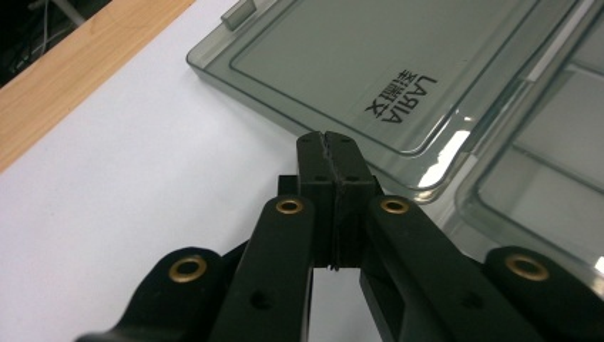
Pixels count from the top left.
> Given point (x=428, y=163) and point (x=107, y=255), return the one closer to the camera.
point (x=428, y=163)
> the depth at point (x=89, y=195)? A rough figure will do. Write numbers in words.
fourteen centimetres
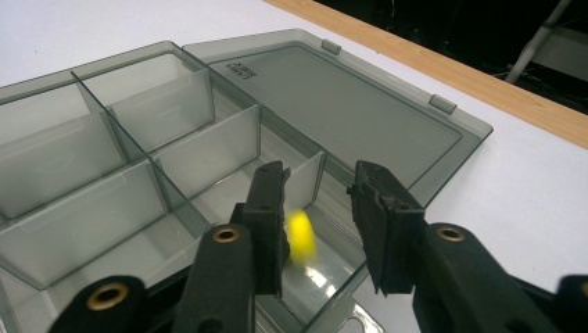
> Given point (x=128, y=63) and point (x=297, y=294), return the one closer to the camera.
point (x=297, y=294)
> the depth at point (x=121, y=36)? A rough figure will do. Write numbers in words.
twenty-nine centimetres
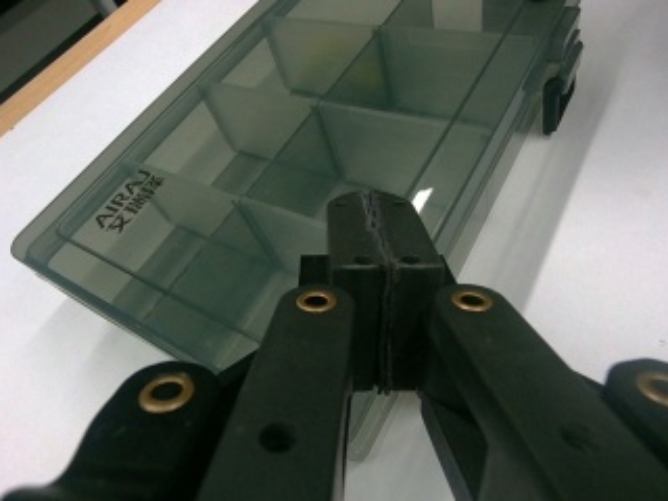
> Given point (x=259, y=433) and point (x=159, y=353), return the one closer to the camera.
point (x=259, y=433)
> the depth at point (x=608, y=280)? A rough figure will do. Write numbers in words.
fourteen centimetres
